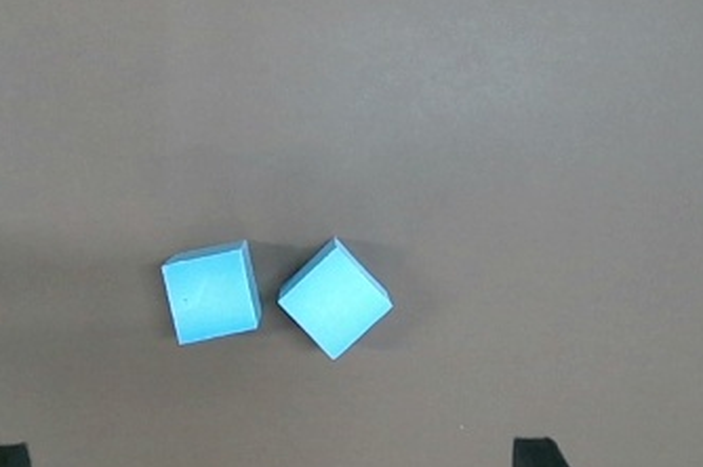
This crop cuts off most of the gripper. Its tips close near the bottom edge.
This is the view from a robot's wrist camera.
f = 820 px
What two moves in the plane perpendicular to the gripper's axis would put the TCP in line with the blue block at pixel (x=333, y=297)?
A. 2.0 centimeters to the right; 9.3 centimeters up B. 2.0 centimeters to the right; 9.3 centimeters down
B

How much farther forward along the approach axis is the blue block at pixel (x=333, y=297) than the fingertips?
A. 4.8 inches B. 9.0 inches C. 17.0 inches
C

